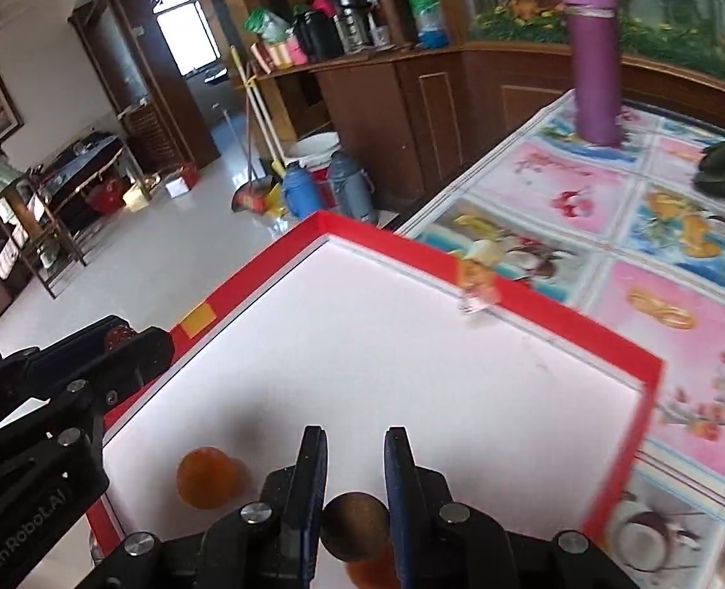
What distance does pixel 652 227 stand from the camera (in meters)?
0.260

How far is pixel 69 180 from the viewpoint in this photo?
250.8 cm

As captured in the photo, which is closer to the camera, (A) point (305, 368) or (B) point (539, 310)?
(B) point (539, 310)

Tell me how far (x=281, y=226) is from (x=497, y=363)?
6.174ft

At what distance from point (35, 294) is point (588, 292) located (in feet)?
12.650

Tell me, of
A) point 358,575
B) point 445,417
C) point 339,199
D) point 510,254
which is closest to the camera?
point 358,575

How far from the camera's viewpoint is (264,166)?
2195 mm

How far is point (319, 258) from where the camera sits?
0.300 meters

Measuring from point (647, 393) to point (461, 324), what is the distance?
0.117 m

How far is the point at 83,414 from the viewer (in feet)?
0.291

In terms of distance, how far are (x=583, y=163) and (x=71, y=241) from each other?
3.405 meters

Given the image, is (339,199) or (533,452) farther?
(339,199)

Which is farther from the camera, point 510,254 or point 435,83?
point 435,83

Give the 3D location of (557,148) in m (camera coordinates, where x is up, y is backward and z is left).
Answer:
(0.171, -0.384, -0.220)

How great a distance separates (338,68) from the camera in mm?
1357

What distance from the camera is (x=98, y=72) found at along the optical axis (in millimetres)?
3200

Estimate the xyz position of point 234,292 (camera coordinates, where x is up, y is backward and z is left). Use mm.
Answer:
(3, -268, 91)

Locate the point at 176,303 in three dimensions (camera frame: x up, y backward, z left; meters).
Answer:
(-0.025, -1.745, 0.899)

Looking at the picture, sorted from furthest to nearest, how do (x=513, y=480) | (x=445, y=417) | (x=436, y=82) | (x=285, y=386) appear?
(x=436, y=82) → (x=285, y=386) → (x=445, y=417) → (x=513, y=480)

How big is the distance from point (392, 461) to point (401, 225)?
9.78 inches

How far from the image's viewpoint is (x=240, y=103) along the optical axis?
6.506 ft

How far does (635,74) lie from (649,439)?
117.4 centimetres

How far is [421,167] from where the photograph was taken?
1.498 m
